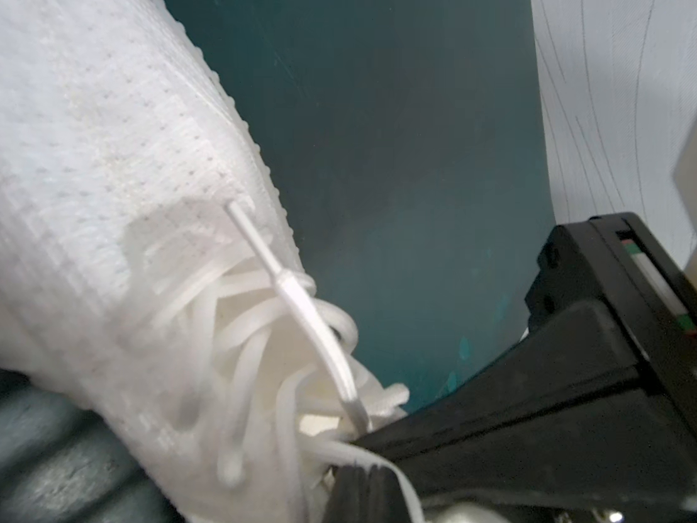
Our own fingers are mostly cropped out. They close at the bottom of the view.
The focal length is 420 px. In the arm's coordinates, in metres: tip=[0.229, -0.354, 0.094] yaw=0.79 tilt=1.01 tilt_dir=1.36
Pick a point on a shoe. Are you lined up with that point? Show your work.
Shoe: at (53, 168)
Spot straight below the gripper: (321, 473)
Gap right in the image: about -0.046 m
Gap up in the image: about 0.067 m
Image right, in the arm's axes = (cos(yaw), sin(yaw)) = (cos(0.79), sin(0.79)) = (0.704, 0.710)
Image up, in the arm's axes = (-sin(yaw), cos(yaw)) = (-0.710, 0.704)
Move = gap right * image right + gap up * image up = -0.046 * (0.704, 0.710) + 0.067 * (-0.710, 0.704) = (-0.080, 0.015) m
Target = tip + move = (0.229, -0.354) + (-0.080, 0.015) = (0.149, -0.339) m
Length of the move = sqrt((-0.080)^2 + 0.015^2) = 0.081 m
Lined up (within 0.02 m)? 0.081 >= 0.02, so no
